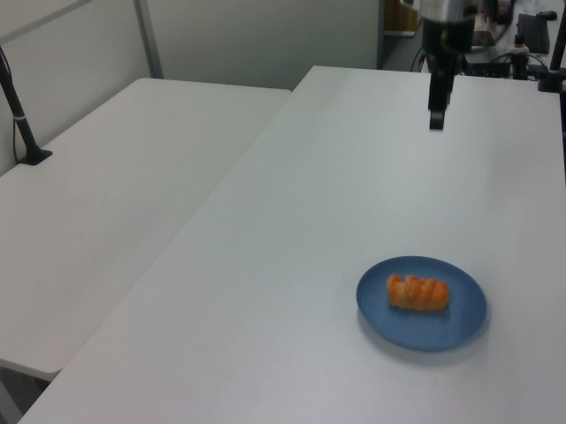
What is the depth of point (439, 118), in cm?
84.7
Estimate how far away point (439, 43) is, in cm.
79.8
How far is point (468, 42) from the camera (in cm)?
80.1
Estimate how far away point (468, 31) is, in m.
0.789
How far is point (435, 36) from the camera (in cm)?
79.5
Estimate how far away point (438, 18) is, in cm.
77.3
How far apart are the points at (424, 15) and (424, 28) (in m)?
0.023
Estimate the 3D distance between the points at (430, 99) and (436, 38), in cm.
8.8
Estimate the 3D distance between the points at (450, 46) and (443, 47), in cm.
1.0
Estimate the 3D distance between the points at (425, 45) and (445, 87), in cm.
7.5
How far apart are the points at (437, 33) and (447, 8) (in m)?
0.041
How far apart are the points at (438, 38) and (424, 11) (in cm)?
4.5
